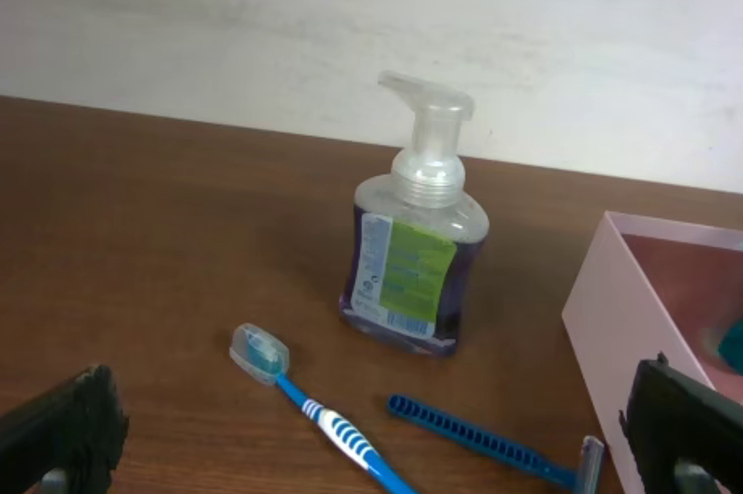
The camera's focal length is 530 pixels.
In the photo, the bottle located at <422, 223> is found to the right of the gripper.
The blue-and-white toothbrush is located 0.22 m from the end effector's fingertips.
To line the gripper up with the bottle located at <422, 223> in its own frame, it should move 0.02 m right and 0.06 m down.
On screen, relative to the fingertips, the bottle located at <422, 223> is higher.
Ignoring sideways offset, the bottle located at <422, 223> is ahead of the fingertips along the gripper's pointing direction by 0.19 m.
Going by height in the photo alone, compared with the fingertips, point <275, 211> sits higher.
